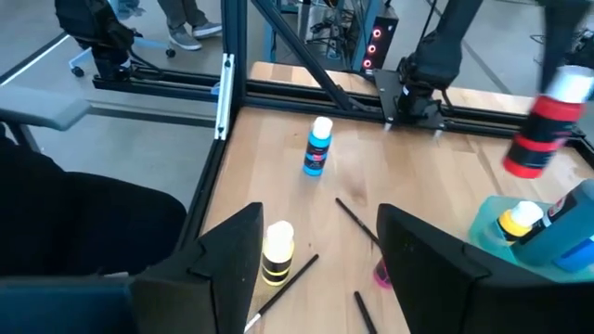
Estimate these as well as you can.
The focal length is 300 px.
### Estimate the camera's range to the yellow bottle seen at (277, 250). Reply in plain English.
Somewhere near 30.9 cm.

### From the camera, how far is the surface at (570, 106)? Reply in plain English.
That's 24.0 cm.

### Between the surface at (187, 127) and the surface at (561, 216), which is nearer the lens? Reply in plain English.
The closer one is the surface at (561, 216).

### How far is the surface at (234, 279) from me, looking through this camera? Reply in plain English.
It's about 7.1 cm away.

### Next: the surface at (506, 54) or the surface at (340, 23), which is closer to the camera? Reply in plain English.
The surface at (340, 23) is the nearer one.

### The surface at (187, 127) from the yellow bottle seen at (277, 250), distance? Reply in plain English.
Approximately 167.1 cm.

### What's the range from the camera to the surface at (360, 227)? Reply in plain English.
Around 43.9 cm.

